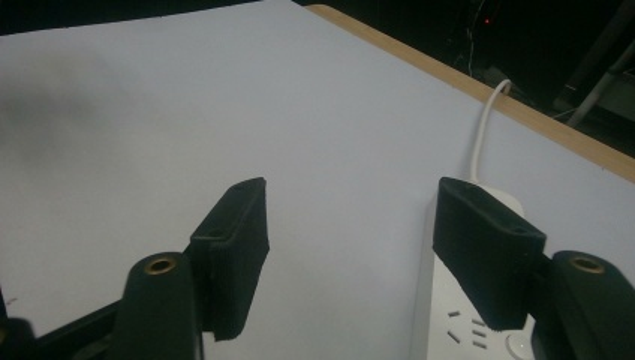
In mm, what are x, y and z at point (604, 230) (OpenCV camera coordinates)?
(261, 46, 294)

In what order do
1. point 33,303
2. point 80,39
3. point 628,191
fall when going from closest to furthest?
point 33,303 → point 628,191 → point 80,39

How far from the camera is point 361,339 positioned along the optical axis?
0.670 feet

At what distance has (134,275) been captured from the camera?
0.199ft

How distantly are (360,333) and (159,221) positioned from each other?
16.8 cm

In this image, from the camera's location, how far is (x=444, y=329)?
181 mm

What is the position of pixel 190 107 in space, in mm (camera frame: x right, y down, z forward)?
(-138, -79, 356)

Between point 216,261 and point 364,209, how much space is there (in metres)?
0.23

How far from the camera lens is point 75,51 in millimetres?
412

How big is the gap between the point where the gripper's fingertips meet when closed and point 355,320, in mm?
132

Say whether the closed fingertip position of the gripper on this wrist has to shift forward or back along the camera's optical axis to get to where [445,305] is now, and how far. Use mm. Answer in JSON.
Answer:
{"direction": "forward", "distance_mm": 79}

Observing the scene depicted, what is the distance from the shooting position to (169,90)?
1.227 feet

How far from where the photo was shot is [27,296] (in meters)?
0.20

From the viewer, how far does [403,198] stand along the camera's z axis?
0.29 m

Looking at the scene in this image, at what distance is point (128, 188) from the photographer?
0.27 meters

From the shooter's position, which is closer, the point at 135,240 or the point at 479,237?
the point at 479,237

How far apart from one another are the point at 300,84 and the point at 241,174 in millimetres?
176

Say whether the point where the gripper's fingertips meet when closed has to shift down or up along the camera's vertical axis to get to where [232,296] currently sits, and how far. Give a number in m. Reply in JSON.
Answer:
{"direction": "down", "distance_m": 0.018}

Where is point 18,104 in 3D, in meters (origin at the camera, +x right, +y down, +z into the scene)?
(-0.301, -0.076, 0.327)

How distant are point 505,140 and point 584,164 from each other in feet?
0.28

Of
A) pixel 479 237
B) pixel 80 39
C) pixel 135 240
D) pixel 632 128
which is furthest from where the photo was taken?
pixel 632 128

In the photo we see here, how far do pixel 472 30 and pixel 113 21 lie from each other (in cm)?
179.8

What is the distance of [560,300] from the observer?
5.9 centimetres

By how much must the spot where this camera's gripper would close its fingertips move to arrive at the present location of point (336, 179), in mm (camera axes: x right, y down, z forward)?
(9, -7, 190)

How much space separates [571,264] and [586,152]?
0.44 meters

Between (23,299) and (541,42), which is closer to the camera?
(23,299)

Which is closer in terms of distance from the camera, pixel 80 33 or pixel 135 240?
pixel 135 240
